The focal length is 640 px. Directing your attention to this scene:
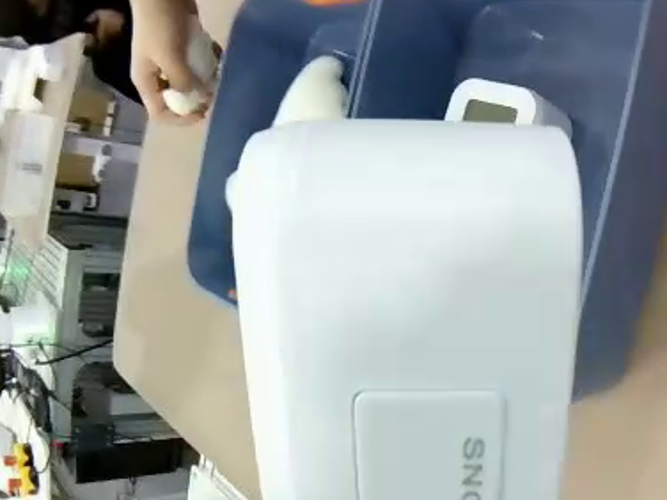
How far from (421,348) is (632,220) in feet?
0.87

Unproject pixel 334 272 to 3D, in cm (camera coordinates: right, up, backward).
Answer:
(0.0, -0.3, -8.3)

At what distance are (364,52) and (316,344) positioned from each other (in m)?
0.38

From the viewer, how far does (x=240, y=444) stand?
0.67 metres

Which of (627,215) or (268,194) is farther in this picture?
(627,215)

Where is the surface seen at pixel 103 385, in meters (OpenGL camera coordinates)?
(-0.840, -0.469, -2.200)

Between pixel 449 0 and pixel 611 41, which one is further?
pixel 449 0

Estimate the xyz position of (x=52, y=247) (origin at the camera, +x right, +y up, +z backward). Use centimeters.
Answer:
(-87.7, 2.7, -188.7)

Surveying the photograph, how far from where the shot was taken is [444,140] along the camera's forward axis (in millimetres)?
85

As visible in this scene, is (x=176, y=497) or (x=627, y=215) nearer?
(x=627, y=215)

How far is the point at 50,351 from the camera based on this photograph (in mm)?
1752

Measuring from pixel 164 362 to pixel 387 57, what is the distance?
0.55 m

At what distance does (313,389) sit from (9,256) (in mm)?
2622

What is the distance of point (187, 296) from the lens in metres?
0.79

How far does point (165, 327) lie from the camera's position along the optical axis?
83.1 centimetres

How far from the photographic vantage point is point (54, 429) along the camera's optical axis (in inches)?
69.91

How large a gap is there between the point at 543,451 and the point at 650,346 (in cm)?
30.9

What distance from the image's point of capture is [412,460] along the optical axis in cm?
8.6

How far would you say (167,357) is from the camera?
2.705 ft

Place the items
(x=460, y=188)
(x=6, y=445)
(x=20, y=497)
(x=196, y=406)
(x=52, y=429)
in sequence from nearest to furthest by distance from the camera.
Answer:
(x=460, y=188)
(x=196, y=406)
(x=52, y=429)
(x=20, y=497)
(x=6, y=445)

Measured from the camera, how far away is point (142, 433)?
213.1cm

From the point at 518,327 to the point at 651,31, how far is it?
263mm

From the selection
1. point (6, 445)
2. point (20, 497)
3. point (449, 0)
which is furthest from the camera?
point (6, 445)
